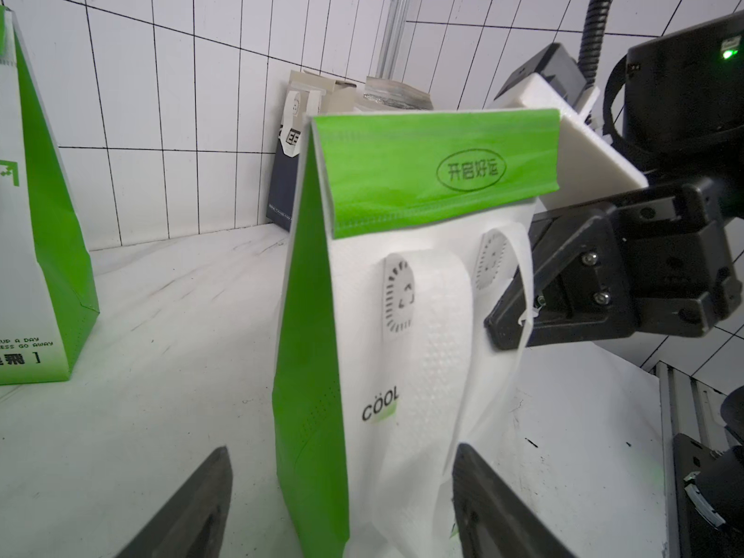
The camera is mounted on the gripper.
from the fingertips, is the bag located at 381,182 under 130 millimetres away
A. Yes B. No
A

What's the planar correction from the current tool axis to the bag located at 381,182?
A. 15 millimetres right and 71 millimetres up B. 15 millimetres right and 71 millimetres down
A

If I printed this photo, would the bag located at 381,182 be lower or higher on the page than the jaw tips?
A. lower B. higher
B

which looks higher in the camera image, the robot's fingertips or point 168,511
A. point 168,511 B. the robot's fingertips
B

